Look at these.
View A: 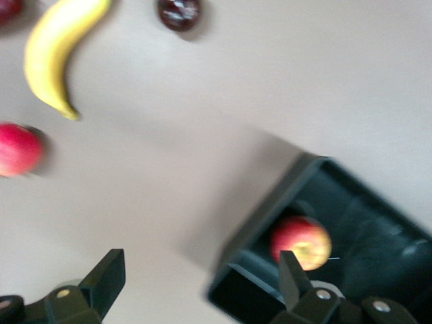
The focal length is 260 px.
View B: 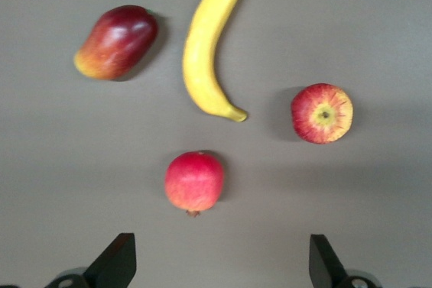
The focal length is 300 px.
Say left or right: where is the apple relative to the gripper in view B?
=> right
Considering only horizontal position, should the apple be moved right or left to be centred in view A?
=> right
